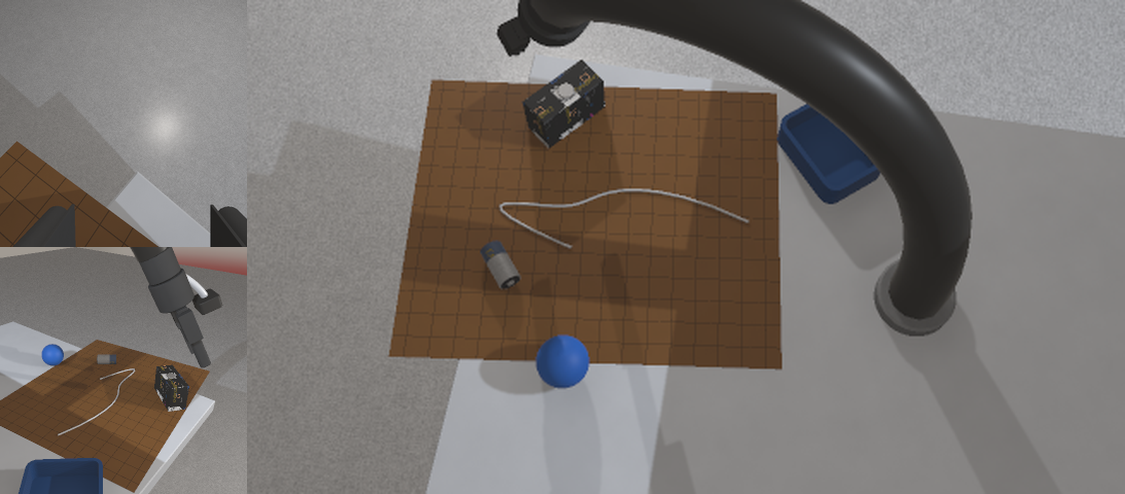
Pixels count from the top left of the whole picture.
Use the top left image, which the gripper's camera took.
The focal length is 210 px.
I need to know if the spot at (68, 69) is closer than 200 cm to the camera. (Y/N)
Y.
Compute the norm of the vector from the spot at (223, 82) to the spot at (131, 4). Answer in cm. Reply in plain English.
Measured in 3D, the distance from the spot at (223, 82) to the spot at (131, 4) is 75.8 cm.
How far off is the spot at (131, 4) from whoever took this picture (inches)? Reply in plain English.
The spot at (131, 4) is at a depth of 51.1 in.
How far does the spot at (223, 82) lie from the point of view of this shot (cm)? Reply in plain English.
Along the camera's viewing axis, the spot at (223, 82) is 102.8 cm out.
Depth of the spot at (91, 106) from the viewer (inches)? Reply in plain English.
The spot at (91, 106) has a depth from the camera of 38.3 in.
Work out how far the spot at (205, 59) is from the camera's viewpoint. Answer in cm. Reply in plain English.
The spot at (205, 59) has a depth from the camera of 109.5 cm.
